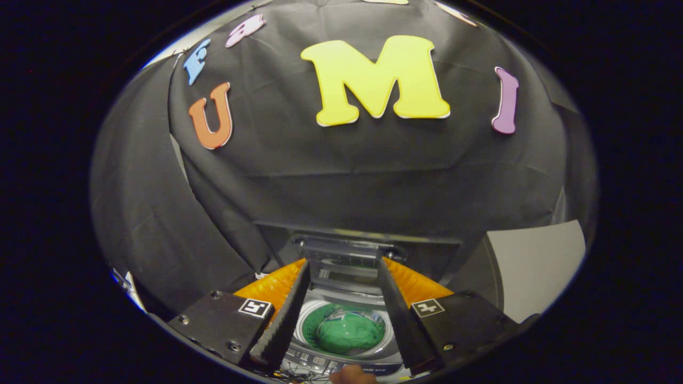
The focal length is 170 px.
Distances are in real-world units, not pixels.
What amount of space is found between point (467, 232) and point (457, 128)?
1.493 feet

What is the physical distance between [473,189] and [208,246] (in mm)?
1270

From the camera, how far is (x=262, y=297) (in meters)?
0.077

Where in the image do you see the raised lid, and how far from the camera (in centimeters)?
(347, 250), 24.2 centimeters

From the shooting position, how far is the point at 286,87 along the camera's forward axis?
0.385m

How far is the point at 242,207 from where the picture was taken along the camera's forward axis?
2.226 feet

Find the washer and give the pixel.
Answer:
[341,365]

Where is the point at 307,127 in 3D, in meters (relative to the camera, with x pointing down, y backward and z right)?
(-0.221, -0.457, -0.113)

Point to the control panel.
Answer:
[315, 361]

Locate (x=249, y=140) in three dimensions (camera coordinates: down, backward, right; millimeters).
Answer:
(-214, -502, -338)

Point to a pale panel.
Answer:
(538, 261)

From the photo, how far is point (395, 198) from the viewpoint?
1.759ft

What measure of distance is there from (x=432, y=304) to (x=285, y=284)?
9.5 cm

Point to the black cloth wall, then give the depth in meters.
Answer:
(341, 170), 0.518 meters

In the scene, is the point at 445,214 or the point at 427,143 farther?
the point at 445,214

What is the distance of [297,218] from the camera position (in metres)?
0.650

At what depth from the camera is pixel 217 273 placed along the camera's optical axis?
2.433 feet

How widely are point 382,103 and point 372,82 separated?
2.86 inches

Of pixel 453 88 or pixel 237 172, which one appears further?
pixel 237 172

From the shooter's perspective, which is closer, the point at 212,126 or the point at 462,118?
the point at 462,118

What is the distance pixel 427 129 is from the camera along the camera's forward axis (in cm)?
40.5

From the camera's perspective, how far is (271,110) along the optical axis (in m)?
0.434
